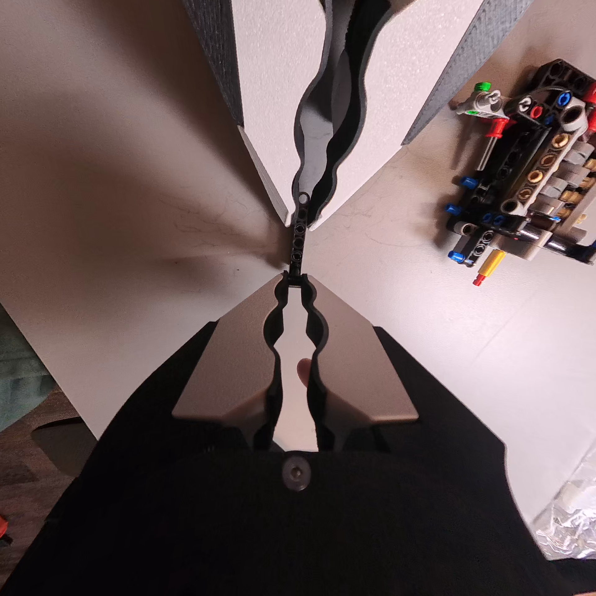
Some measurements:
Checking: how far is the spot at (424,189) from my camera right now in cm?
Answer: 15.4 centimeters
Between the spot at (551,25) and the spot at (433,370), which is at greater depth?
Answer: the spot at (433,370)
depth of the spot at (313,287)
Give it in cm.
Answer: 11.8 centimeters
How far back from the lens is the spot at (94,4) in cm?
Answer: 11.3 centimeters
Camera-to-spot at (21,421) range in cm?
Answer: 118.9 centimeters
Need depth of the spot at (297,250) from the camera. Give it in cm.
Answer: 15.0 centimeters
